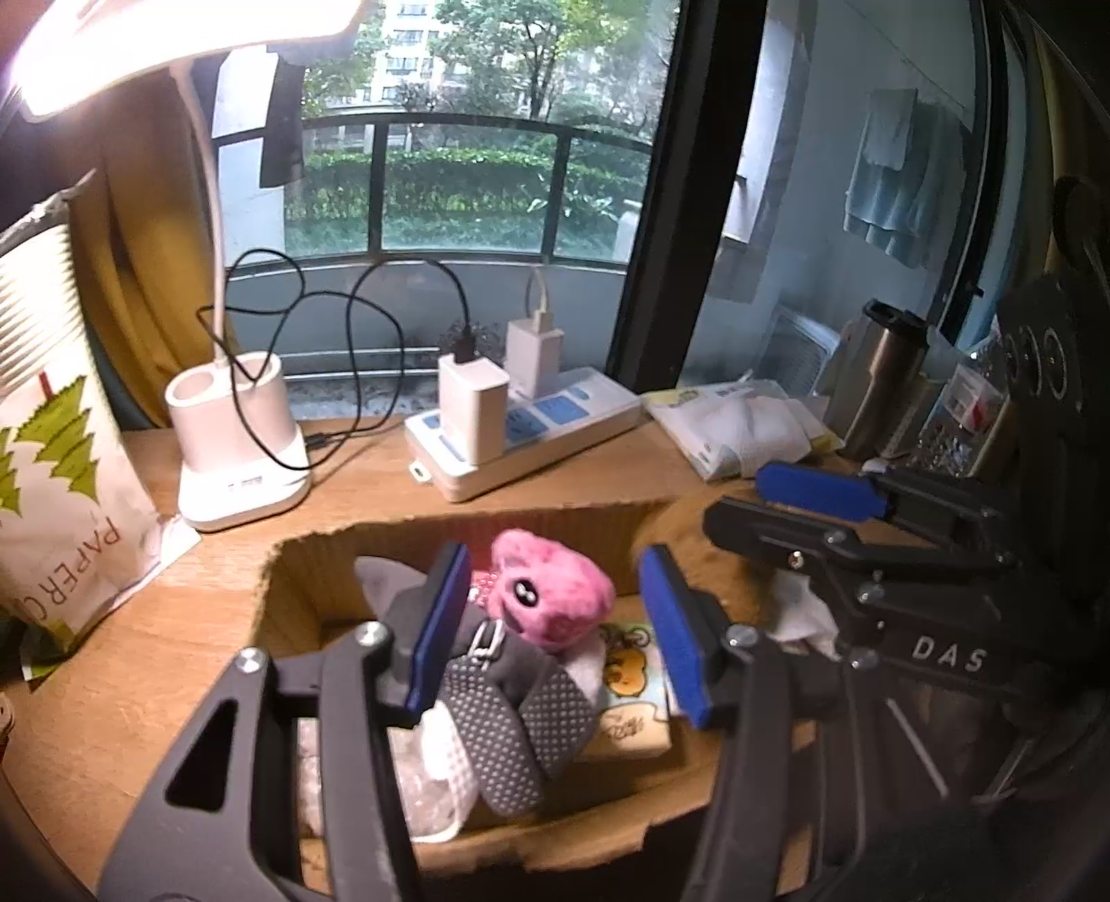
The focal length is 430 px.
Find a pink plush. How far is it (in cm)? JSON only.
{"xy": [549, 597], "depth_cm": 14.9}
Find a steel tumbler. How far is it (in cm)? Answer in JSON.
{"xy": [882, 382], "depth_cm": 33.3}
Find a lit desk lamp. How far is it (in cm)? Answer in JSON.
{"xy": [236, 445], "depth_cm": 22.7}
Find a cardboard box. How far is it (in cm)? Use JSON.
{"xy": [313, 549], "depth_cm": 15.5}
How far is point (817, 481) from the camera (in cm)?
15.3
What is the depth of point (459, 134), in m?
0.32
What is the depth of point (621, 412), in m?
0.35
